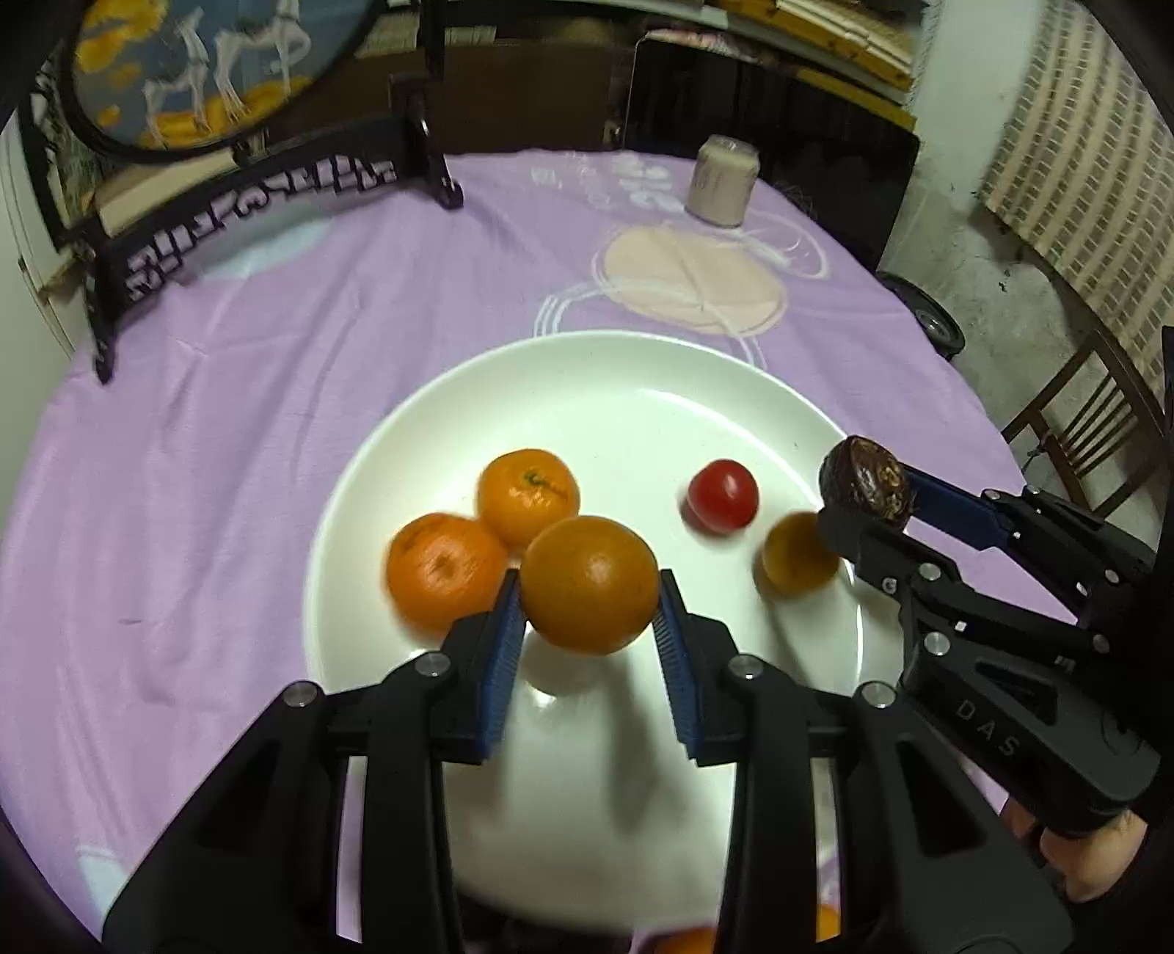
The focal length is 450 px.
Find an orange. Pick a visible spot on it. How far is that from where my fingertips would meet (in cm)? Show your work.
Where the fingertips would meet: at (585, 584), depth ≈ 13.1 cm
Orange: at (588, 574), depth ≈ 10.0 cm
Ahead = object depth - fingertip depth = 10.0 - 13.1 = -3.1 cm
Right of the fingertips ≈ 0.1 cm
Down from the fingertips ≈ -1.0 cm
Distance = sqrt(ahead^2 + right^2 + down^2) = sqrt((-3.1)^2 + 0.1^2 + (-1.0)^2) = 3.3 cm
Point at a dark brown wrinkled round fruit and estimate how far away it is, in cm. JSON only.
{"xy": [862, 475], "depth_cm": 13.4}
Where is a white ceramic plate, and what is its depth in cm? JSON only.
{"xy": [588, 820], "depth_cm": 12.5}
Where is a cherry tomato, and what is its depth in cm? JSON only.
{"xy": [723, 492], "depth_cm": 18.2}
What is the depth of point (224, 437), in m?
0.196
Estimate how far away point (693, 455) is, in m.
0.220
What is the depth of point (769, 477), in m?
0.217
